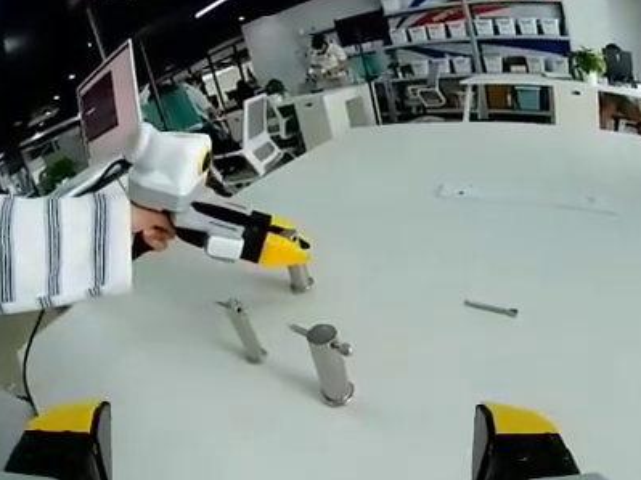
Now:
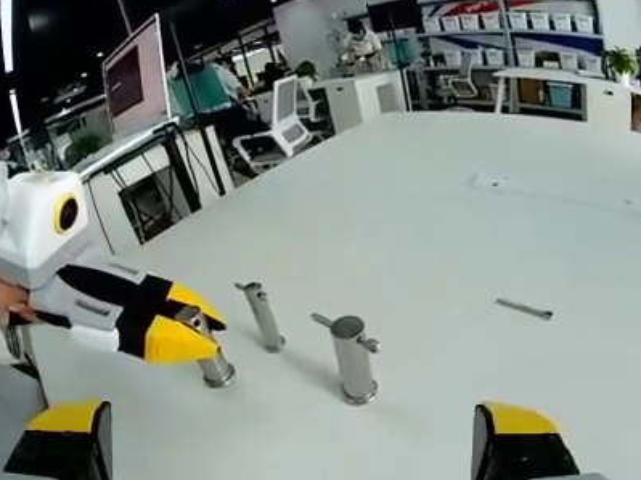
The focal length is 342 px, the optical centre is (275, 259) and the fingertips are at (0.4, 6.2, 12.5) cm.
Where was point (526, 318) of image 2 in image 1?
[493, 317]
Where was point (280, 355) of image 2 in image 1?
[262, 366]
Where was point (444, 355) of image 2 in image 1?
[416, 357]
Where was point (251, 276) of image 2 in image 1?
[230, 294]
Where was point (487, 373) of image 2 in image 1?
[459, 372]
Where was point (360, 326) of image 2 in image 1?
[333, 333]
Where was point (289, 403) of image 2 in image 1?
[272, 409]
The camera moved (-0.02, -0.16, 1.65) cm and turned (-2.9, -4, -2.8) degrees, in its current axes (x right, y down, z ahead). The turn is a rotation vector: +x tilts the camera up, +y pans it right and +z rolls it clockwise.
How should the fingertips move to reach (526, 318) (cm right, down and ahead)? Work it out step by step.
In image 1: (493, 317)
Lens distortion: too large to triangulate
Depth by eye ≈ 21.7 cm
Right of the camera ≈ 20.1 cm
Down from the camera ≈ 4.7 cm
Offset = (right, down, depth) − fingertips = (20.1, 4.7, 21.7) − (0.4, 6.2, 12.5) = (19.7, -1.5, 9.2) cm
Would closing now pinch that exact spot? no
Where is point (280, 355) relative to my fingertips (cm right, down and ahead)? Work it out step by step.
In image 1: (262, 366)
Lens distortion: small
With the camera's turn undone = (262, 366) rotated by (2.9, 4, 2.8) degrees = (281, 347)
Disparity in y = 347 − 355 = -8 px, too small to triangulate
Depth by eye ≈ 27.1 cm
Right of the camera ≈ 0.4 cm
Down from the camera ≈ 7.8 cm
Offset = (right, down, depth) − fingertips = (0.4, 7.8, 27.1) − (0.4, 6.2, 12.5) = (0.0, 1.6, 14.6) cm
Would closing now pinch that exact spot? no
